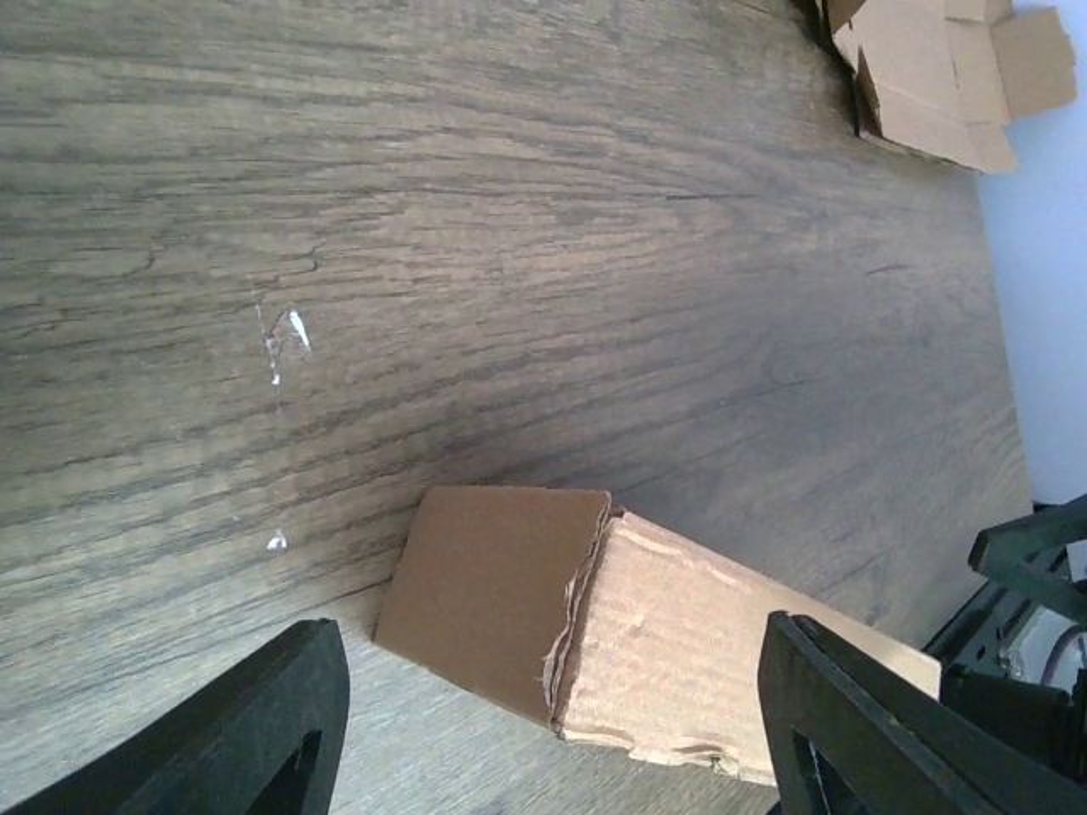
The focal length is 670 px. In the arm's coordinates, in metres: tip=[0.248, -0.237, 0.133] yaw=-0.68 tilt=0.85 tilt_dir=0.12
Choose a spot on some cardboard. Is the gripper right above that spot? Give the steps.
Cardboard: pixel (549, 601)
Spot straight below the gripper: (287, 582)
Gap right in the image ~ 0.032 m
Gap up in the image ~ 0.000 m
Image right, in the arm's axes = (cos(yaw), sin(yaw)) = (cos(-0.68), sin(-0.68)) = (0.778, -0.629)
Image up, in the arm's axes = (-sin(yaw), cos(yaw)) = (0.629, 0.778)
Move = gap right * image right + gap up * image up = 0.032 * (0.778, -0.629) + 0.000 * (0.629, 0.778) = (0.025, -0.020) m
New position = tip + move = (0.248, -0.237) + (0.025, -0.020) = (0.273, -0.257) m
Length of the move = sqrt(0.025**2 + (-0.020)**2) = 0.032 m
Lined up (within 0.02 m)? 0.032 >= 0.02, so no
